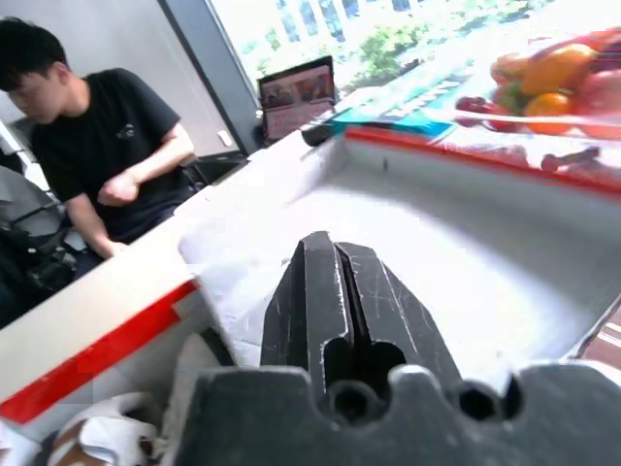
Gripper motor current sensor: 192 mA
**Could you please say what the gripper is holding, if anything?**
Nothing; it appears empty.

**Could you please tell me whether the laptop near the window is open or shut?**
The laptop is open.

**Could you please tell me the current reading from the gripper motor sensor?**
The gripper motor current reading is 192 mA.

**What's the depth to the seated person at x=96, y=146? Reply in plain English.**
About 1031 mm.

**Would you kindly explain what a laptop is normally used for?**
A laptop is normally used for computing tasks such as browsing, writing and watching videos.

